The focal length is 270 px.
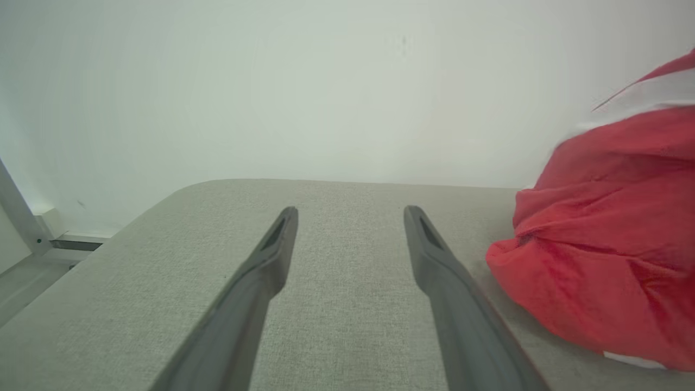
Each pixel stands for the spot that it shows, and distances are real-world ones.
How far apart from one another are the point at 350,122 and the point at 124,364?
22.22 inches

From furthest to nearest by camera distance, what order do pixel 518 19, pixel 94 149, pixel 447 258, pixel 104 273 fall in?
pixel 94 149, pixel 518 19, pixel 104 273, pixel 447 258

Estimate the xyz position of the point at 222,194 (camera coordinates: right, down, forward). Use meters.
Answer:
(-0.216, -0.021, 0.448)

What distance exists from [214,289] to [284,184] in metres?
0.257

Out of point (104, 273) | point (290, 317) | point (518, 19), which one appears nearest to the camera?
point (290, 317)

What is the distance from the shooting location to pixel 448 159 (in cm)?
65.1

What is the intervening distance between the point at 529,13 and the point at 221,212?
2.255 ft

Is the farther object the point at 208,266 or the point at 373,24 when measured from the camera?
the point at 373,24

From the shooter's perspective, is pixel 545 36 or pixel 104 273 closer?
pixel 104 273

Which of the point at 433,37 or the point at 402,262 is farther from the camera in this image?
the point at 433,37

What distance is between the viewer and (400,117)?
612 millimetres

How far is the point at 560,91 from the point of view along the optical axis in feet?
1.861

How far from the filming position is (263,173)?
0.690m

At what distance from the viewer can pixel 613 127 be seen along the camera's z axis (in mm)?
192

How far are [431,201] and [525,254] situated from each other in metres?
0.217

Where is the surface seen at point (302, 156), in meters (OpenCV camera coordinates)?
(-0.117, -0.128, 0.664)

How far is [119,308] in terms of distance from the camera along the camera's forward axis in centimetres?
24.0

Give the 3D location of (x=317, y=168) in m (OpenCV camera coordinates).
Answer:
(-0.079, -0.100, 0.677)

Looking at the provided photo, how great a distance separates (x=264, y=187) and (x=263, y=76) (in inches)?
11.04

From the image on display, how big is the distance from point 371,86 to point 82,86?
703 millimetres

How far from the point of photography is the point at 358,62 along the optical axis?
1.849ft

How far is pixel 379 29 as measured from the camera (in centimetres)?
53.3

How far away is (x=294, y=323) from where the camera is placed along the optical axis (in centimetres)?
22.8
